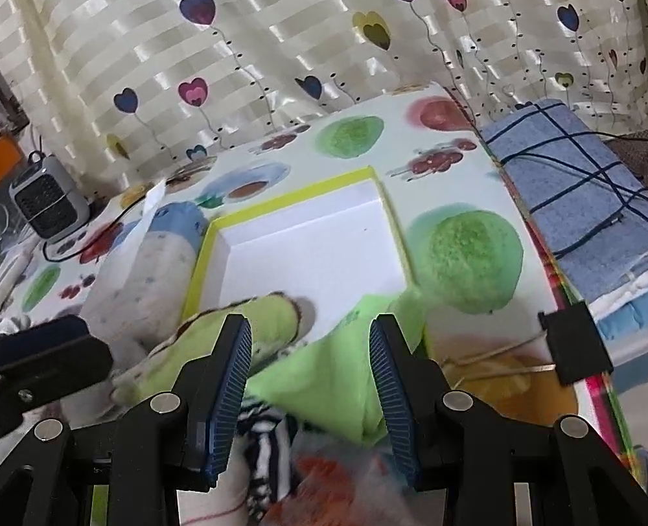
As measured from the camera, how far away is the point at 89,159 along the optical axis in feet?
2.115

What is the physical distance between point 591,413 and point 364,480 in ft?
0.383

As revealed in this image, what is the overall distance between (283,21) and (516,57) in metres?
0.399

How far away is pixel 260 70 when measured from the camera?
0.605 m

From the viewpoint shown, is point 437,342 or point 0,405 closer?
point 0,405

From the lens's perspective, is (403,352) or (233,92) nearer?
(403,352)

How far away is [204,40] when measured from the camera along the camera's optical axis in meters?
0.568

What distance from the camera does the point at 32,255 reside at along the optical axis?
58.9 cm

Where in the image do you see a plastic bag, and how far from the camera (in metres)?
[335,517], 0.128 metres

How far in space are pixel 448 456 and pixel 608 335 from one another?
551mm

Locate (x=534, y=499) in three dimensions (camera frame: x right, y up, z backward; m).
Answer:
(0.047, -0.054, -0.068)

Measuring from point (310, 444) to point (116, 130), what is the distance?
67.3 centimetres

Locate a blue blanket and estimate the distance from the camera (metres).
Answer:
[582, 194], 0.473 metres

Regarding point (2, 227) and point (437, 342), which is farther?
point (2, 227)

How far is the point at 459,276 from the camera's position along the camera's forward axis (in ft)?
0.815

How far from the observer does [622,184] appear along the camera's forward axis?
45.0 centimetres

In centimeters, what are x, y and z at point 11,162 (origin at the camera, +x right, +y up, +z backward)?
(-71.4, 21.2, -68.6)

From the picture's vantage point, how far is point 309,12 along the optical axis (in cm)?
52.6

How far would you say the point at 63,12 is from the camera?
0.466 metres
